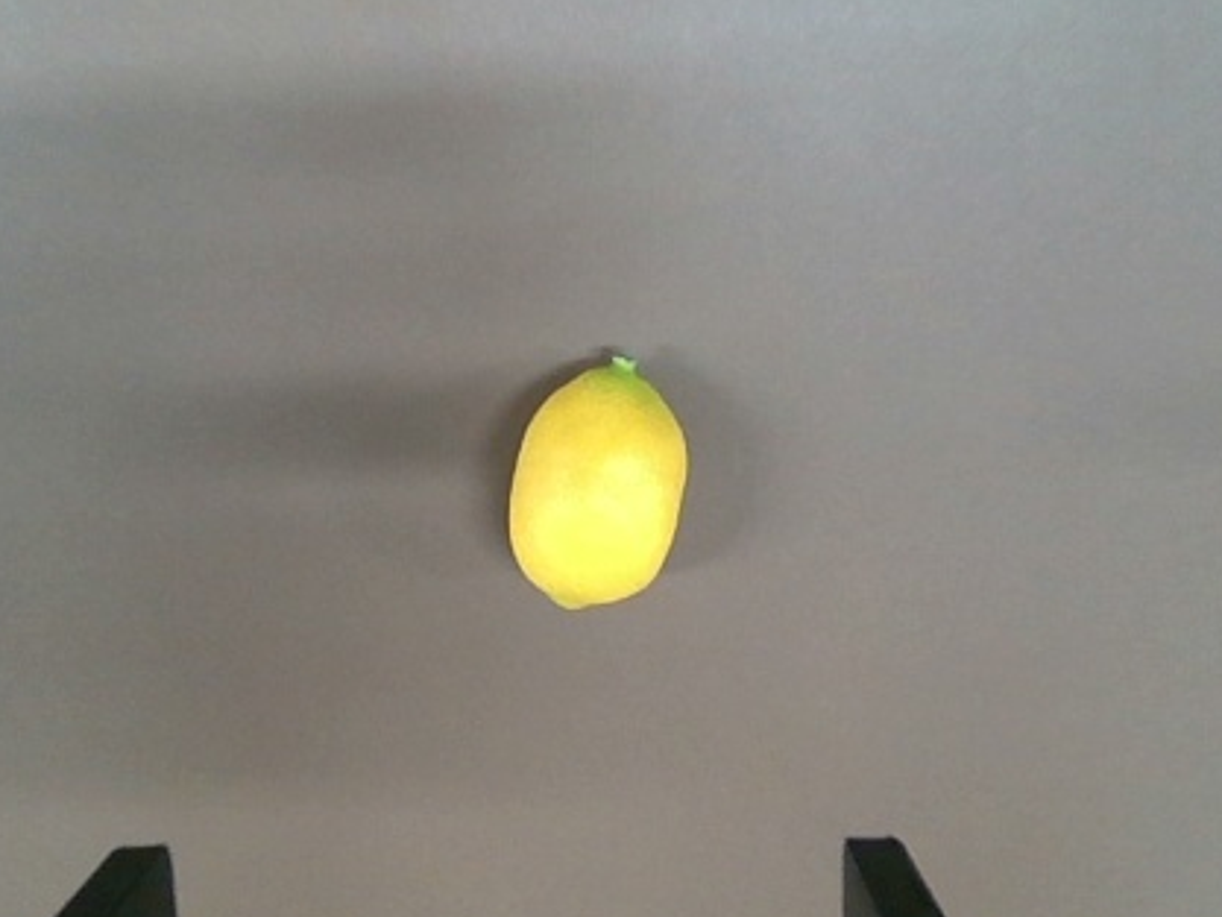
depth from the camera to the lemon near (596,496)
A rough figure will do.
381 mm
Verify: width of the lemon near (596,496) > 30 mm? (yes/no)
yes
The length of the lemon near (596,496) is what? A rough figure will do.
89 mm
